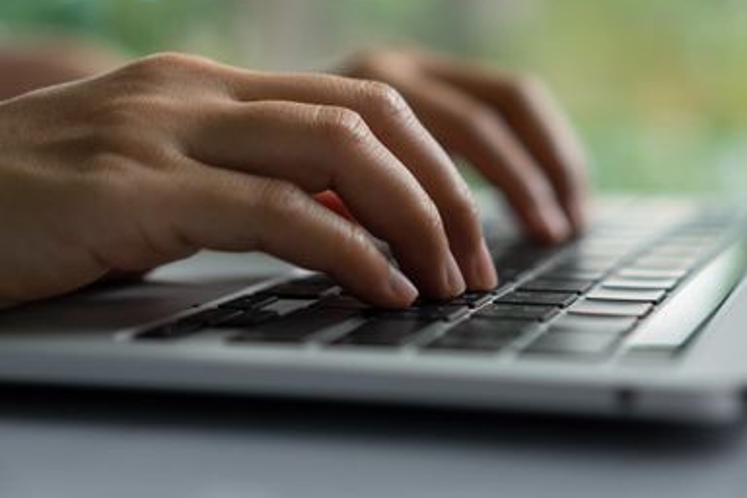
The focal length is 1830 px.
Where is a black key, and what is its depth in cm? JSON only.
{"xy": [298, 325], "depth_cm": 35.6}
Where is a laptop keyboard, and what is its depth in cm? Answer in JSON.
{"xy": [524, 302], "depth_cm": 38.3}
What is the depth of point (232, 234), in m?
0.365
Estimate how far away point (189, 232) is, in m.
0.364
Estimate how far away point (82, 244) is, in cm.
36.4
